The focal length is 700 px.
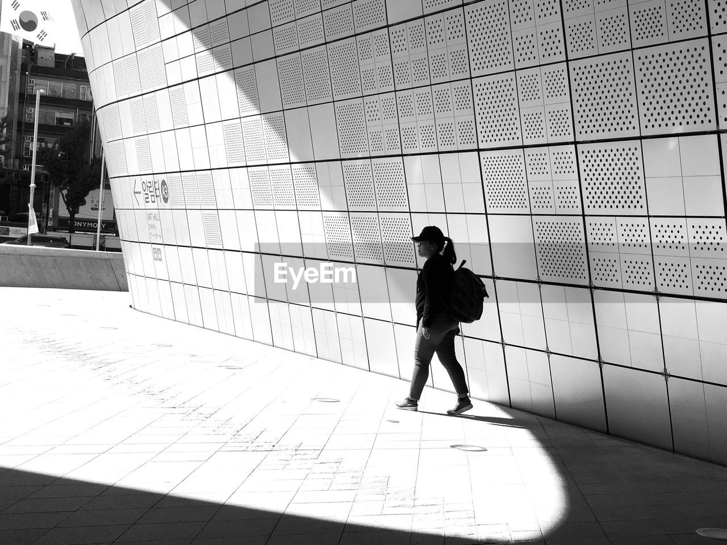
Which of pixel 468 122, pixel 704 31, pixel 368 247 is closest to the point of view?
pixel 704 31

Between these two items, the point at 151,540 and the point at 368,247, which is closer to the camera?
the point at 151,540

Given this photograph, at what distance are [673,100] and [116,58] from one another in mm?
12195

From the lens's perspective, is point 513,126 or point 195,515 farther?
point 513,126

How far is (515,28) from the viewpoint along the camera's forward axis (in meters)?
6.77

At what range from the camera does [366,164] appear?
908 cm

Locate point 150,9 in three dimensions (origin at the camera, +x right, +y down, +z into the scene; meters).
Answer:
(-3.93, -4.86, 12.92)

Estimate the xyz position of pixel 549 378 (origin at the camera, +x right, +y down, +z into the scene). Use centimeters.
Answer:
(191, 109, 719)

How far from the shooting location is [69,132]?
5716 cm

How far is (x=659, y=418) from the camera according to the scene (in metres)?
6.14

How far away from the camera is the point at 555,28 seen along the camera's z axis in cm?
639

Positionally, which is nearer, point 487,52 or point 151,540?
point 151,540

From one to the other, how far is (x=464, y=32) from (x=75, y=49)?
26.0 metres

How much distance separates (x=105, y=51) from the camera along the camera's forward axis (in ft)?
49.1

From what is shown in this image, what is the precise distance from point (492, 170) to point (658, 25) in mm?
2241

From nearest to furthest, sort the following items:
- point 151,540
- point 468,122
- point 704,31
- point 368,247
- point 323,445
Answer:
point 151,540 → point 704,31 → point 323,445 → point 468,122 → point 368,247

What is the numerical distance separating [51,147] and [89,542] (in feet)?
196

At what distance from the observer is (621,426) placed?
6.51 m

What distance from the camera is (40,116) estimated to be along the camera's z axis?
62.3 meters

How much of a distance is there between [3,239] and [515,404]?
150 feet

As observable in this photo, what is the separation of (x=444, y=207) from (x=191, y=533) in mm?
4863

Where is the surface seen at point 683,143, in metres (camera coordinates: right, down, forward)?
(2.56, -1.03, 5.59)

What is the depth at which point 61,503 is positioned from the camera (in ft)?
15.9
